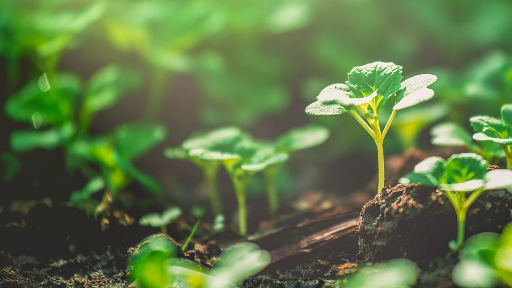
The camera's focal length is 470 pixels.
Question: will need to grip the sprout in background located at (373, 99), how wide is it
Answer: 3.7 cm.

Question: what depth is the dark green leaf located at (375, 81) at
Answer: 13.1 cm.

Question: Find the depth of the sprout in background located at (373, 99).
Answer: 12.5 cm.

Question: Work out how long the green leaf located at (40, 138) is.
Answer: 2.5 cm.

